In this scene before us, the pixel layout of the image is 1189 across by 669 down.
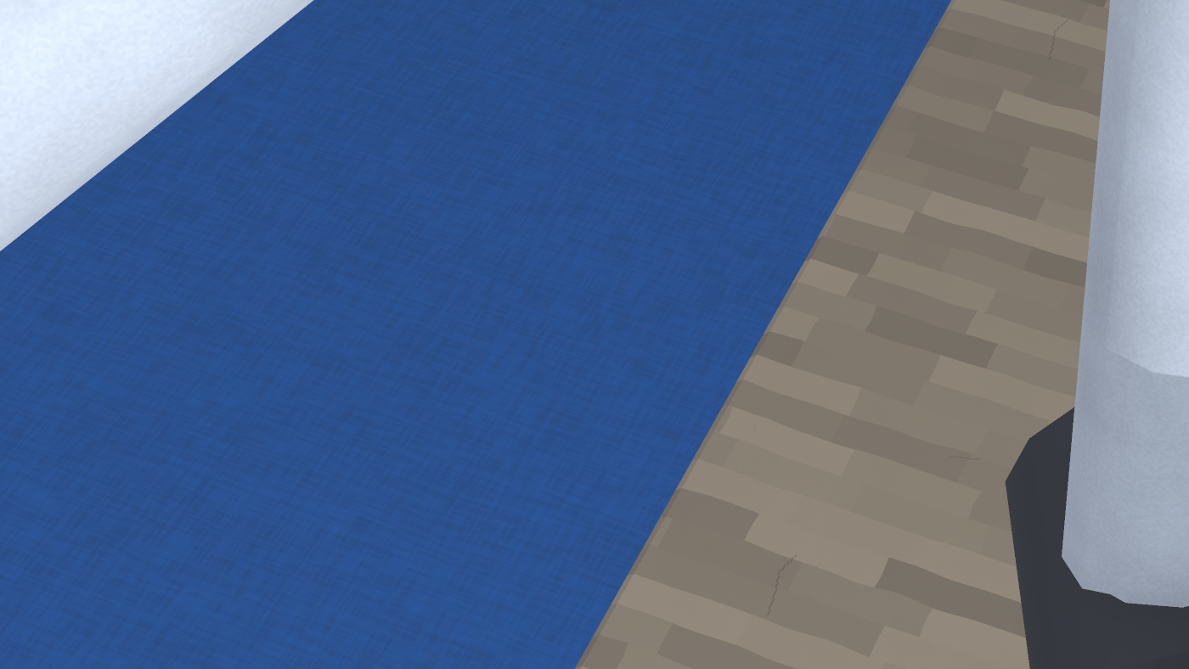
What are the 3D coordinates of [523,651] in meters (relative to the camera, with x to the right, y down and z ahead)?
(-0.051, 0.228, 1.833)

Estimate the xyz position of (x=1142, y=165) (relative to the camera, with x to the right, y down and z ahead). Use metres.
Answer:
(0.093, -0.029, 0.435)

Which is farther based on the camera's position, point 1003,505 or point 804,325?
point 804,325

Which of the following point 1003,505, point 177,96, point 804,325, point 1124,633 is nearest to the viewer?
point 177,96

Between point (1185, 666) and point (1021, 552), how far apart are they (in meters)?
0.058

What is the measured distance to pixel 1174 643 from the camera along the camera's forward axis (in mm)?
498

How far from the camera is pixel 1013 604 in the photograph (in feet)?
2.265

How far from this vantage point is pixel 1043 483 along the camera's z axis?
0.546 meters

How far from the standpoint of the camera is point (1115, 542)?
501 mm

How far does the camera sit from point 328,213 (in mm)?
2156

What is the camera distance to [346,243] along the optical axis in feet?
6.992

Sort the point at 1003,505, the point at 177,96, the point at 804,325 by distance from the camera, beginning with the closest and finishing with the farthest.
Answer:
1. the point at 177,96
2. the point at 1003,505
3. the point at 804,325

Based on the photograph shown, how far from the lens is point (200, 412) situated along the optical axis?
199.3cm

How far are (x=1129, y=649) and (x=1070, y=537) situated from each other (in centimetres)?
2.9

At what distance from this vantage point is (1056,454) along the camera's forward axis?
547mm

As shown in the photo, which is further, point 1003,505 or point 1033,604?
point 1003,505

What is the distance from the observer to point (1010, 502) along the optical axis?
0.562m

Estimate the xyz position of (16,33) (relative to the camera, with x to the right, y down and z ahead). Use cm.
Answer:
(-6.8, -3.6, 30.2)

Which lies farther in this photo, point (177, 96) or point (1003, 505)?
point (1003, 505)

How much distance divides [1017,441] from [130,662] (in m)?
1.196

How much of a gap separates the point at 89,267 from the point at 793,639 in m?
1.507

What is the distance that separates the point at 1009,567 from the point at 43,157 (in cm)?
43.4

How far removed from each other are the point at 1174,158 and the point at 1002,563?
0.289 metres
